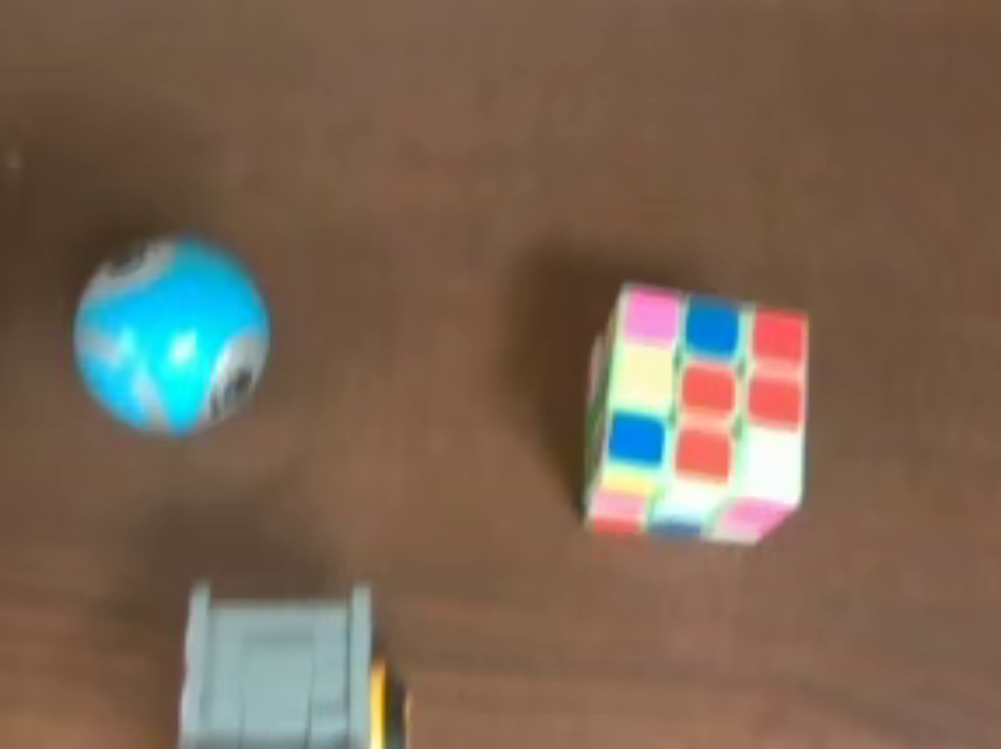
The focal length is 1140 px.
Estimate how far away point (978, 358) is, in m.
0.39
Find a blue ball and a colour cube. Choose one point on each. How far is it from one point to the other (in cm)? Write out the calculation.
Blue ball: at (176, 327), depth ≈ 33.6 cm
Colour cube: at (694, 358), depth ≈ 32.9 cm
Gap in the image plane ≈ 15.1 cm
Depth gap = 33.6 - 32.9 = 0.7 cm
Distance = √(gap in the image plane² + depth gap²) = √(15.1² + 0.7²) = 15.1 cm
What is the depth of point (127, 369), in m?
0.34
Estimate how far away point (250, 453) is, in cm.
37.5
